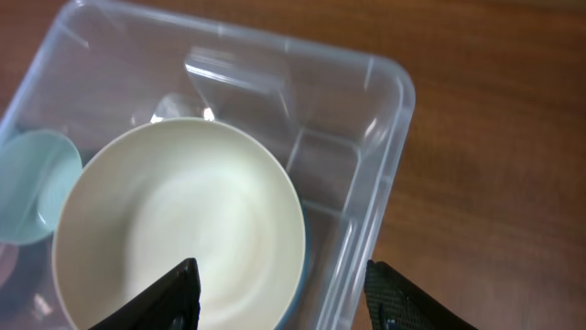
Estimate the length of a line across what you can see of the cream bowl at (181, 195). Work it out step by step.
Physical size ≈ 19.6 cm
Edge pixels: (59, 223), (303, 223)
Apparent size = 303 − 59 = 244 px
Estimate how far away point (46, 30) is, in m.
0.410
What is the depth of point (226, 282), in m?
0.274
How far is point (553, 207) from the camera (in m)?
0.276
